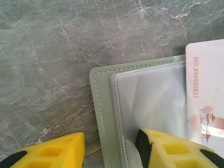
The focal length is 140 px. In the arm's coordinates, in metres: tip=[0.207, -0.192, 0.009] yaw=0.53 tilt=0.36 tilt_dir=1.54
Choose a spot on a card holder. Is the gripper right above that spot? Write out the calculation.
Card holder: pixel (101, 115)
Spot straight below the gripper: (112, 135)
Offset right in the picture ≈ -0.007 m
Offset up in the picture ≈ 0.014 m
Picture right, in the arm's axes = (cos(yaw), sin(yaw)) = (cos(0.53), sin(0.53)) = (0.863, 0.506)
Picture up, in the arm's axes = (-sin(yaw), cos(yaw)) = (-0.506, 0.863)
Move = offset right × picture right + offset up × picture up = -0.007 × (0.863, 0.506) + 0.014 × (-0.506, 0.863) = (-0.013, 0.009) m
Target = tip + move = (0.207, -0.192) + (-0.013, 0.009) = (0.194, -0.183) m
Length of the move = √((-0.013)² + 0.009²) = 0.016 m
Lined up (within 0.02 m)? 0.016 < 0.02, so yes
